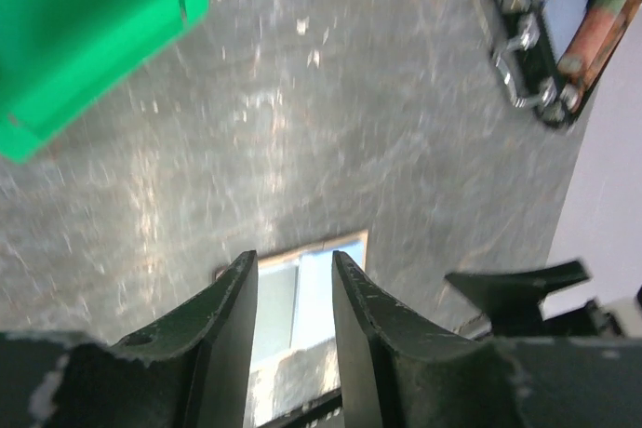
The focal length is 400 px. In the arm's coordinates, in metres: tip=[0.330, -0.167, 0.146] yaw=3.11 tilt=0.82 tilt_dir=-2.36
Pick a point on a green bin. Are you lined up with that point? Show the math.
Green bin: at (18, 48)
Spot straight below the gripper: (166, 181)
Gap right in the image: about -0.066 m
Gap up in the image: about 0.077 m
Image right, in the arm's axes = (cos(yaw), sin(yaw)) = (cos(3.11), sin(3.11)) = (-1.000, 0.032)
Image up, in the arm's axes = (-sin(yaw), cos(yaw)) = (-0.032, -1.000)
Move = gap right * image right + gap up * image up = -0.066 * (-1.000, 0.032) + 0.077 * (-0.032, -1.000) = (0.064, -0.079) m
Goal = tip + move = (0.330, -0.167) + (0.064, -0.079) = (0.394, -0.246) m
Distance to move = sqrt(0.064^2 + (-0.079)^2) = 0.102 m
Lined up (within 0.02 m)? 0.102 >= 0.02, so no
